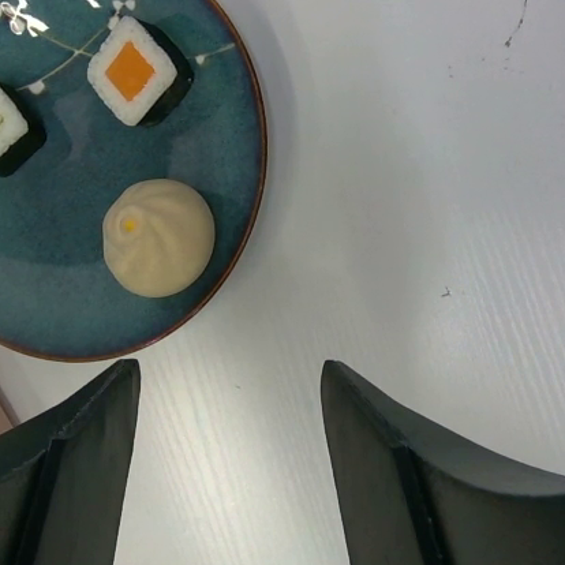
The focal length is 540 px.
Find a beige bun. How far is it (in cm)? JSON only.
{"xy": [156, 235], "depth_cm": 24.7}
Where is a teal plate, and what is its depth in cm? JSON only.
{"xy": [38, 285], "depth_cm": 30.2}
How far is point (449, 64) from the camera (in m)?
0.257
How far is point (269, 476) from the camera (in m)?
0.295
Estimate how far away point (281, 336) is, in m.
0.287
